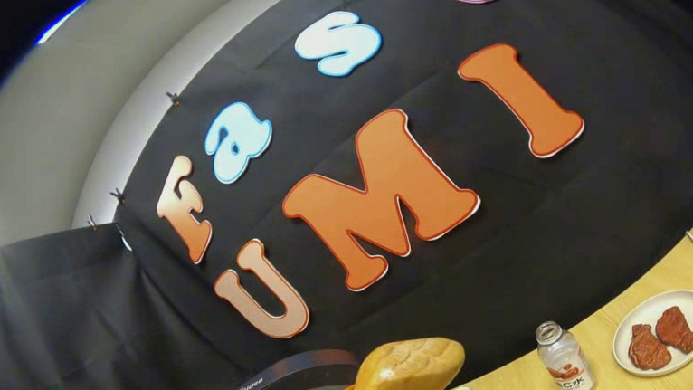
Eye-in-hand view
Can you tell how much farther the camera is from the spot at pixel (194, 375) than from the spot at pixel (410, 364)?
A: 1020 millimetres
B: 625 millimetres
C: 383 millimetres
B
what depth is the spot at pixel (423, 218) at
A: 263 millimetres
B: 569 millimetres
B
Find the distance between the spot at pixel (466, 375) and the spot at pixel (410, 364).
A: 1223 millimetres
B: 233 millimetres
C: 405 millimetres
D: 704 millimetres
D
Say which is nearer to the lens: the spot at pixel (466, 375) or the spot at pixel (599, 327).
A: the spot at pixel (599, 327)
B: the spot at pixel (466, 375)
A
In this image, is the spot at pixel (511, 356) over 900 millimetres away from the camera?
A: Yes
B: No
B
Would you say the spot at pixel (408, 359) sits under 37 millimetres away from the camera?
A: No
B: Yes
A
